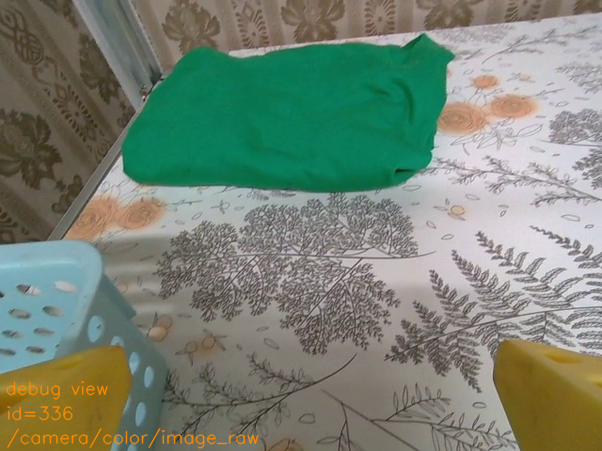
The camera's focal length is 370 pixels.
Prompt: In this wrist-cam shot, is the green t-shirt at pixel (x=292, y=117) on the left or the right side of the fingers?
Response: left

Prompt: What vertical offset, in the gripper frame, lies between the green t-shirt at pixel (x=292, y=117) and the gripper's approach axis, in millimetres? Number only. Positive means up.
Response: 31

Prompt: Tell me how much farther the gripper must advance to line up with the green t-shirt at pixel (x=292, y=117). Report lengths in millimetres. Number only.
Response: 179

